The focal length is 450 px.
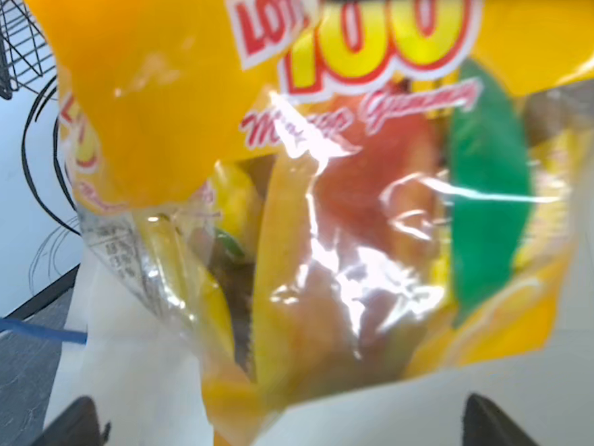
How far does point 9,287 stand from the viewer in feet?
1.837

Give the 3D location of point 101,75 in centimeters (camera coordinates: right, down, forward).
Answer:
(-4.3, -3.0, 9.5)

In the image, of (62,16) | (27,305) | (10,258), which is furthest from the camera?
(27,305)

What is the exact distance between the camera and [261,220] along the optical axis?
0.107 meters

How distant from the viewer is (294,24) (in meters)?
0.095

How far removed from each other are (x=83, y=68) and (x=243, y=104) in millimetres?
36

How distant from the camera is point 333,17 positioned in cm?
9.6

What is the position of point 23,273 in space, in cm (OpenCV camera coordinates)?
(-33.7, 5.5, 55.8)

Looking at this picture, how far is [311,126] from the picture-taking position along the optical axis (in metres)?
0.103

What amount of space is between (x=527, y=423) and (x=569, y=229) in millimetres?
283

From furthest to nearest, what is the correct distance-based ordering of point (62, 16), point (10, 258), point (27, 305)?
point (27, 305) > point (10, 258) > point (62, 16)

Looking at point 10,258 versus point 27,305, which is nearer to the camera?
point 10,258

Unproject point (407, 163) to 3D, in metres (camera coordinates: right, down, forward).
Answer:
(0.025, -0.013, 0.104)

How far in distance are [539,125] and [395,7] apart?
0.136ft

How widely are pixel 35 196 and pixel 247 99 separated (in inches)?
19.03

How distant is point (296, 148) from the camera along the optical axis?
10.4 centimetres

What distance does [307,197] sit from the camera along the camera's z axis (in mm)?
106

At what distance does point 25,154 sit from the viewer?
0.456m

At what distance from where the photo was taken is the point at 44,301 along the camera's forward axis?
57.8 centimetres

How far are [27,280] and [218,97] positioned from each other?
574 mm

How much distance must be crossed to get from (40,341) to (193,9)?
1.765ft

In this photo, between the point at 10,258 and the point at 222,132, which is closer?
the point at 222,132
